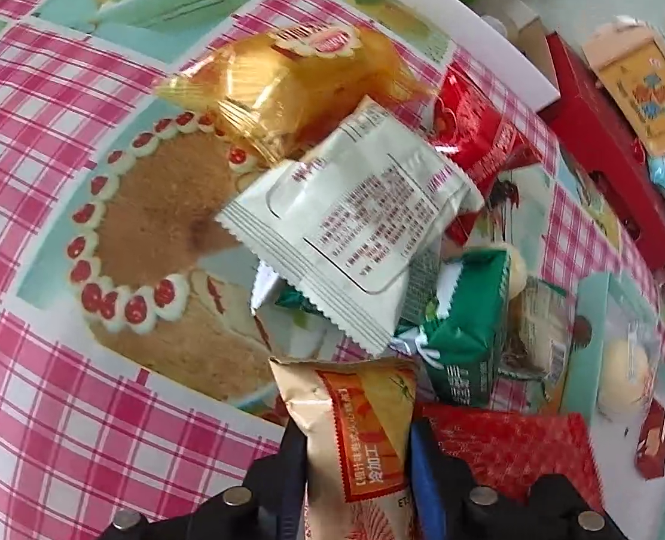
Let me know the depth of the spot at (304, 478).
(A) 134 mm
(B) 206 mm
(C) 87 mm
(D) 57 mm
C
What's the camera depth reading for the spot at (185, 396)?
(A) 436 mm
(B) 862 mm
(C) 112 mm
(D) 221 mm
C
Tell me the distance from the viewpoint to the spot at (209, 397).
(A) 115 mm
(B) 238 mm
A
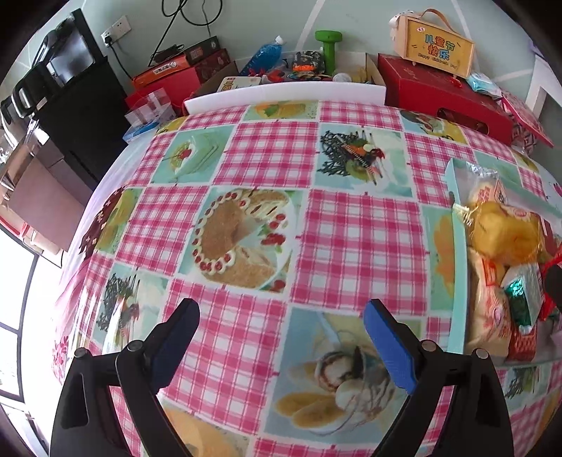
Let me know the depth of the spot at (444, 314).
(A) 147 mm
(B) 311 mm
A
What's the camera depth reading for the spot at (191, 186)?
(A) 697 mm
(B) 273 mm
(C) 1115 mm
(D) 436 mm
B
Tell me the distance from the viewpoint to the spot at (388, 399).
(A) 224 mm
(B) 125 mm
B
